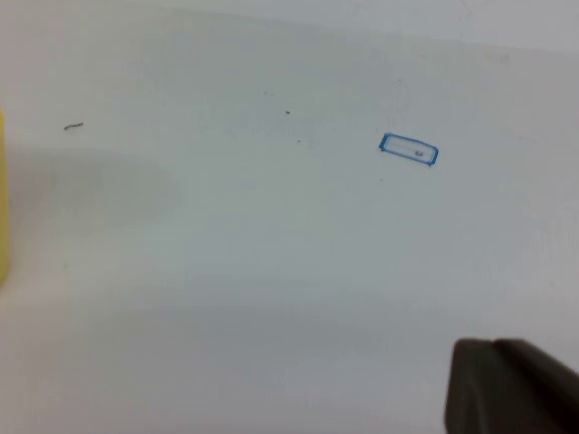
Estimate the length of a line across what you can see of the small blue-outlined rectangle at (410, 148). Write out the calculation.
Actual size ≈ 3.6 cm
Opposite edges: (382, 139), (437, 157)
Size in pixels = √((437 − 382)² + (157 − 139)²) = 58 px
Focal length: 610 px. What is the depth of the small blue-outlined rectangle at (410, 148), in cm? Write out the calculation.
Depth = focal length × actual size ÷ size in pixels = 610 × 3.6 ÷ 58 = 37.9 cm
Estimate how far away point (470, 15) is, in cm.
48.4
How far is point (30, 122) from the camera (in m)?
0.37
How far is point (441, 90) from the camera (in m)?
0.44
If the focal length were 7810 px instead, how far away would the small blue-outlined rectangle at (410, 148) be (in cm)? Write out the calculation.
Depth = focal length × actual size ÷ size in pixels = 7810 × 3.6 ÷ 58 = 484.8 cm
